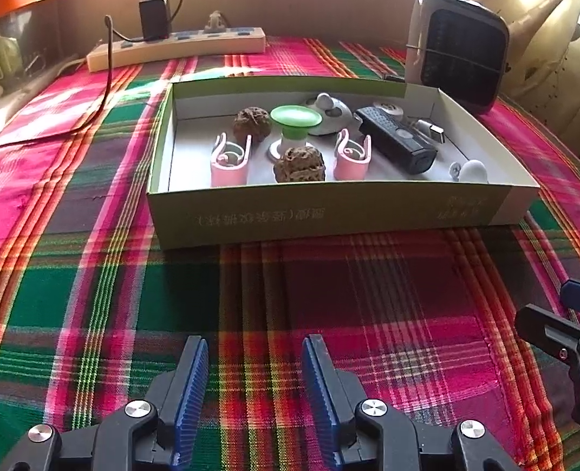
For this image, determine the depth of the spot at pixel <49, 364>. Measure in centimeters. It's 11.0 cm away.
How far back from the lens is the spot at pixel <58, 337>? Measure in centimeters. Close to 11.9 cm.
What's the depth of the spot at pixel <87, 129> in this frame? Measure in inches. Looks like 9.6 in.
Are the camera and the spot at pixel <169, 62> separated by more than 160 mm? Yes.
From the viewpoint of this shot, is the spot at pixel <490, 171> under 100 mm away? No.
